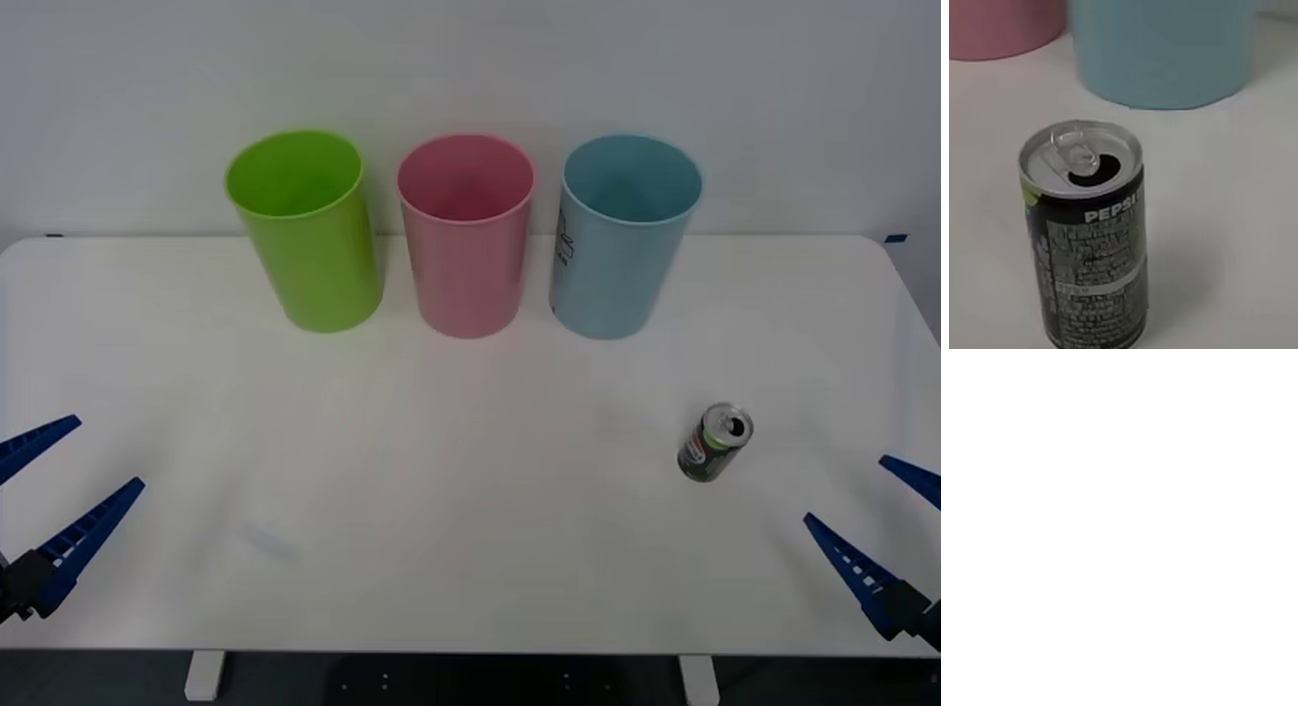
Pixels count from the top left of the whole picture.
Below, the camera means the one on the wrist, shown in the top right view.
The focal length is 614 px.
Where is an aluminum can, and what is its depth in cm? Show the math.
Location: (1084, 244)
Opposite edges: (1031, 242), (1144, 237)
Span in pixels = sqrt((1144 - 1031)^2 + (242 - 237)^2) = 113 px
Physical span ≈ 4.9 cm
Distance = focal length * physical span / span in pixels = 614 * 4.9 / 113 = 26.6 cm
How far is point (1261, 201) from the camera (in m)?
0.376
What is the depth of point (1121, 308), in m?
0.272
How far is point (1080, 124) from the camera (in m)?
0.272
